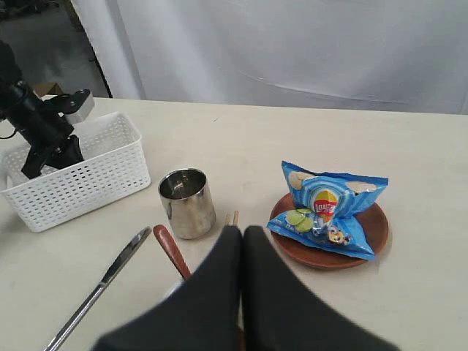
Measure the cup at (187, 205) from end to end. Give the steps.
Actual size ≈ 9.7 cm
Edges: (179, 170), (195, 237)
Size in the image = √((195 − 179)² + (237 − 170)²) = 69 px
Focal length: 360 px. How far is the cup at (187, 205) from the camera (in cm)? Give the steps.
Depth = focal length × actual size ÷ size in the image = 360 × 9.7 ÷ 69 = 50.6 cm
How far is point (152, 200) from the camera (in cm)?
58.8
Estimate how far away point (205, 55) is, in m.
1.09
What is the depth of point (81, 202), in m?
0.57
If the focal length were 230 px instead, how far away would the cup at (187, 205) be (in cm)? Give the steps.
Depth = focal length × actual size ÷ size in the image = 230 × 9.7 ÷ 69 = 32.3 cm
